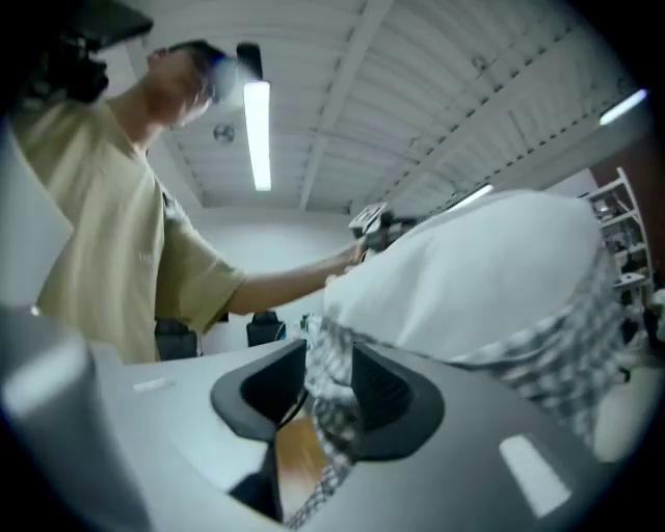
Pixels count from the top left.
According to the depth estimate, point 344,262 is 31.8 centimetres from the camera.
